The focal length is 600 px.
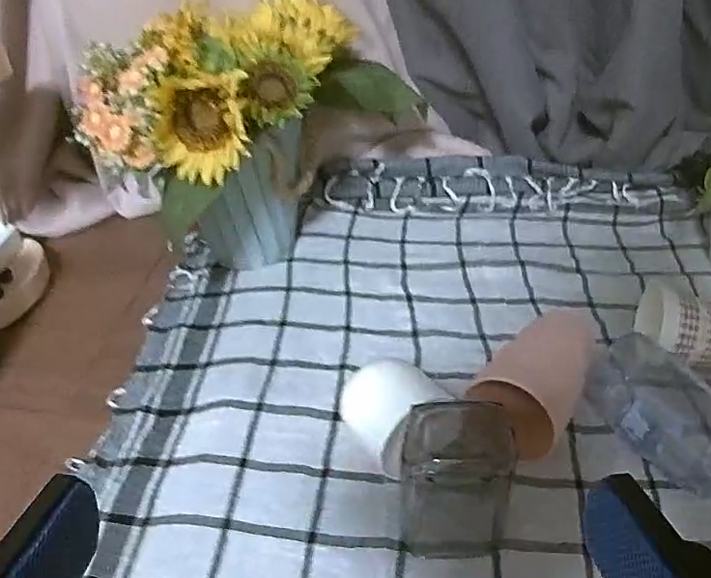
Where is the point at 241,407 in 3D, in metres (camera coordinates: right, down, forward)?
(-0.090, 0.093, 0.454)

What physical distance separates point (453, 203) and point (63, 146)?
0.536 m

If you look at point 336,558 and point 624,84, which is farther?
point 624,84

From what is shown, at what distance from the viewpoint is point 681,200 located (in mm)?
641

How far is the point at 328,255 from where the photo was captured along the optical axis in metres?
0.625

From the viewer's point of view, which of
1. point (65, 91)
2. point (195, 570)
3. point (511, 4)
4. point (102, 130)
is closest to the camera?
point (195, 570)

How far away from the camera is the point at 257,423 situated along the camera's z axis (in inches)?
17.36

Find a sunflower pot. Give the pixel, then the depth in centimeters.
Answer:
(242,206), 56.4 centimeters

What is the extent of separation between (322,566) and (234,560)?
5.7cm

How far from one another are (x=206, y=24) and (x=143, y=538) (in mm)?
421

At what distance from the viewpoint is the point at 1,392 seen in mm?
489

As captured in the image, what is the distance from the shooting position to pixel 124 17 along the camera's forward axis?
1.852 feet

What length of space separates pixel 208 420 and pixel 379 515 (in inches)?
6.22

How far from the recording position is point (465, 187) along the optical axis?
680 mm

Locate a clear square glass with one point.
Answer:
(457, 476)

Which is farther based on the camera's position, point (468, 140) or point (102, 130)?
point (468, 140)

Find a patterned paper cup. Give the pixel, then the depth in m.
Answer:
(696,324), 0.417 m

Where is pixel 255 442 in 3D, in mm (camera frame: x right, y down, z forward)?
(-74, 113, 426)

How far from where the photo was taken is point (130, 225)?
736mm

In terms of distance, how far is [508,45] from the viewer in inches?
22.79

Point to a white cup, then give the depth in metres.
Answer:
[383,404], 0.373 metres

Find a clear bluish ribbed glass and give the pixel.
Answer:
(668, 414)

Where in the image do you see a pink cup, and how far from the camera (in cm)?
(527, 380), 36.6 cm
